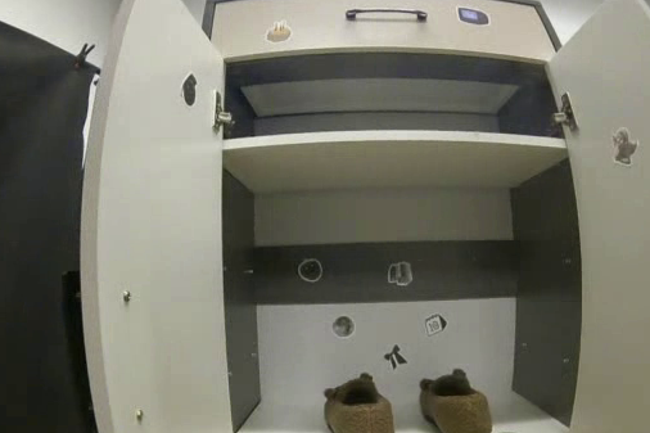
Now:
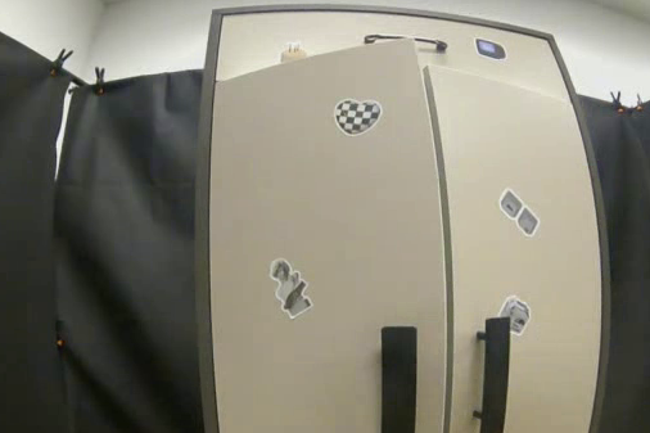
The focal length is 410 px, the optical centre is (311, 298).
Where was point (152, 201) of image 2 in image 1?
hidden
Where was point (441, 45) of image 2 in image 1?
[421, 15]
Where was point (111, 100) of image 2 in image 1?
hidden
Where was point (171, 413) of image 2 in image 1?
hidden
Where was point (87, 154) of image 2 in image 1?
hidden
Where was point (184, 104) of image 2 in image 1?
hidden
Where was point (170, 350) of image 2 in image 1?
hidden
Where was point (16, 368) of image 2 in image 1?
[39, 340]
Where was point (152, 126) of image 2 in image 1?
hidden
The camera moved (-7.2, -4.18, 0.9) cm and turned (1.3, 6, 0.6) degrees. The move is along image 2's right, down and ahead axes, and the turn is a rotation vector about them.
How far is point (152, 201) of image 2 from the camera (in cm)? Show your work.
In image 1: hidden, so can't triangulate
Estimated depth ≈ 105.5 cm
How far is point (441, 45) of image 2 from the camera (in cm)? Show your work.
In image 1: (421, 15)
Lens distortion: too large to triangulate
Estimated depth ≈ 44.8 cm
